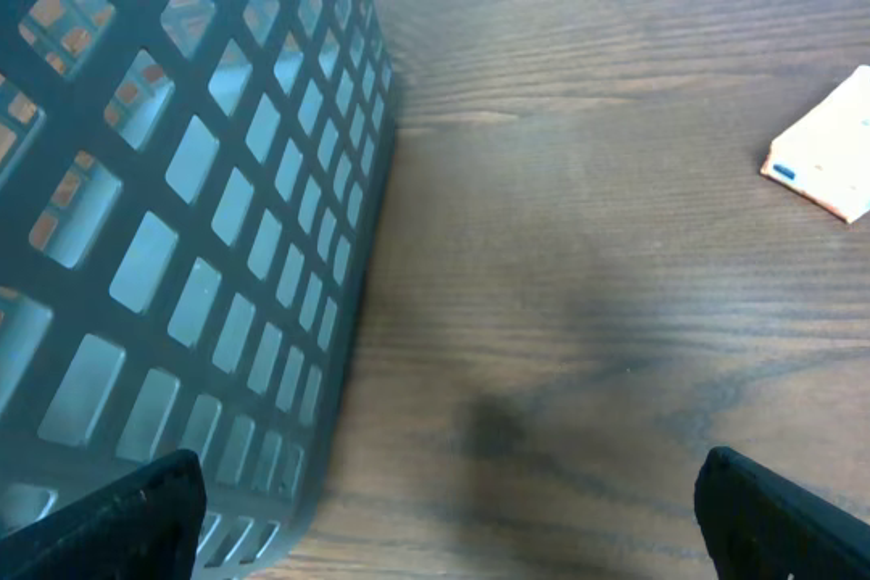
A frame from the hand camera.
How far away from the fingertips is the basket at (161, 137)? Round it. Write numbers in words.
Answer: eleven centimetres
